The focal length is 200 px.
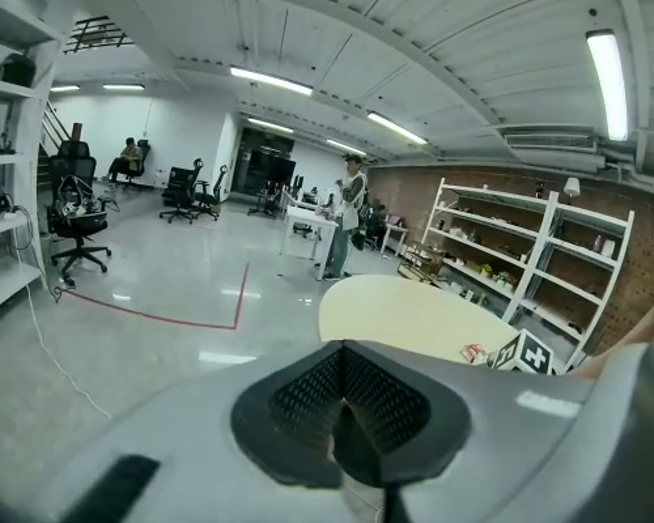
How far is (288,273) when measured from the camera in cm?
250.2

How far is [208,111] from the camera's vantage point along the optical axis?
3.47m

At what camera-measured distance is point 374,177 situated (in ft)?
22.85

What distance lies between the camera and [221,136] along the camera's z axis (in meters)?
3.91

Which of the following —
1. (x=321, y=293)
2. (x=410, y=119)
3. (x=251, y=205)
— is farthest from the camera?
(x=251, y=205)

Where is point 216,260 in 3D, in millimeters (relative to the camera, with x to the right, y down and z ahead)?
(-1365, 0, 2279)

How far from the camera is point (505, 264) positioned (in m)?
2.50

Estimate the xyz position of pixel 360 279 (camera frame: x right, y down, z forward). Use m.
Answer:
(0.154, 0.083, 0.901)

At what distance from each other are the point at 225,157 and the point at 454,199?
5860 millimetres

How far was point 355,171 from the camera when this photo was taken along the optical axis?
2.42 metres

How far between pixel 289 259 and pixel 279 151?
14.529 ft

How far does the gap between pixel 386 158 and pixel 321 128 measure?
7.623ft

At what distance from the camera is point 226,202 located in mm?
5872

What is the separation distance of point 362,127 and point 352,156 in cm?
284.3

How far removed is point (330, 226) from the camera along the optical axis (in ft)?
7.58

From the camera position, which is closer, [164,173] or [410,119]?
[410,119]

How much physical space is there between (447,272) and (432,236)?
92.2 cm

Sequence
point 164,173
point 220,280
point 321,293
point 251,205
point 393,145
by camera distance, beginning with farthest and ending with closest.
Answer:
point 251,205 → point 393,145 → point 164,173 → point 321,293 → point 220,280

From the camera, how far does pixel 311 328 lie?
63.93 inches

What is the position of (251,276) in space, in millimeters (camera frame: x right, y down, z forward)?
(-853, 174, 2175)

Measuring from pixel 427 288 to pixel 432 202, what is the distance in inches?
165.12

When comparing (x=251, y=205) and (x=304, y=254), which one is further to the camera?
(x=251, y=205)
